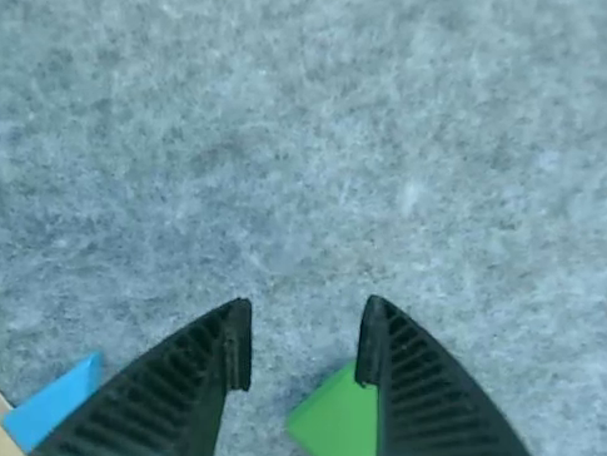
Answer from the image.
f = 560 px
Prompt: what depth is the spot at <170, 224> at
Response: 14.9 centimetres

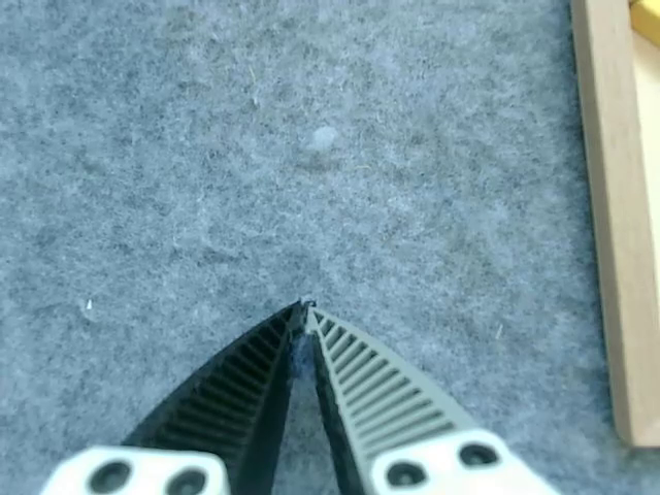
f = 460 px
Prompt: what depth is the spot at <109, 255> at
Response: 14.4 centimetres

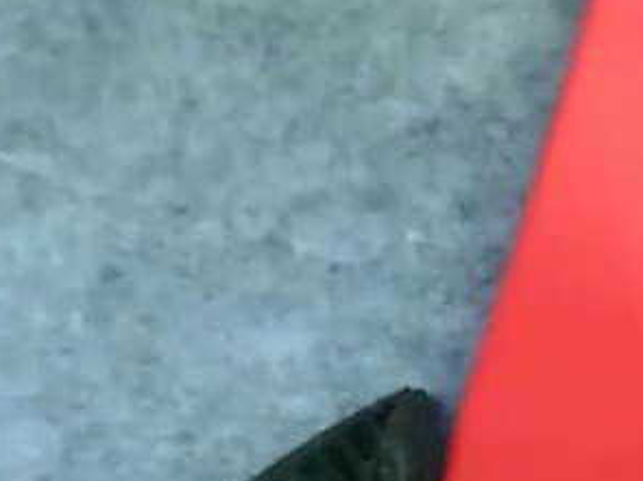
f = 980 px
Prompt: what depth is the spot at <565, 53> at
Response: 10.4 centimetres

